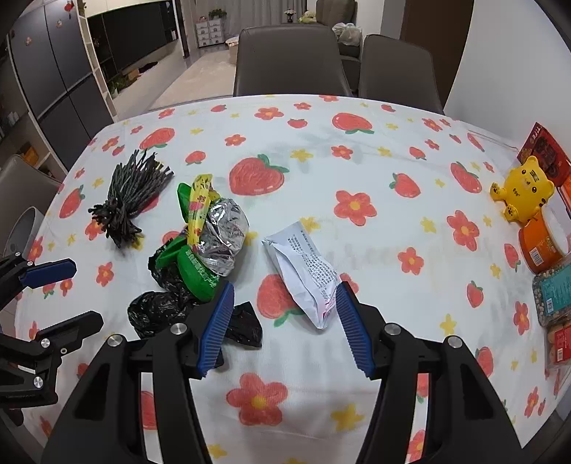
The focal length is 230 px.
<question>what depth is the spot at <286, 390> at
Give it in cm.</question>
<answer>roughly 16.5cm</answer>
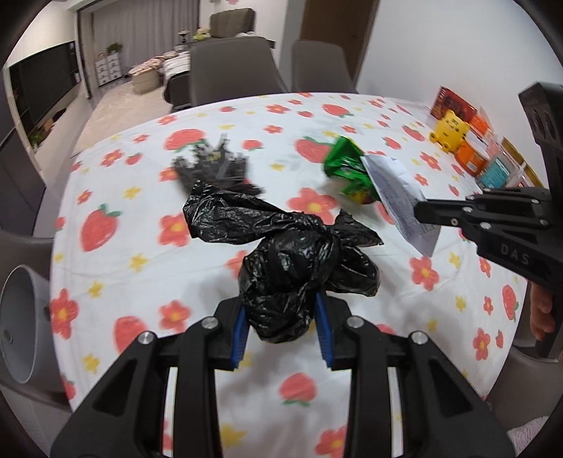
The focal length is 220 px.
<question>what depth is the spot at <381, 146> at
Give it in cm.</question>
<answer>roughly 41.7cm</answer>
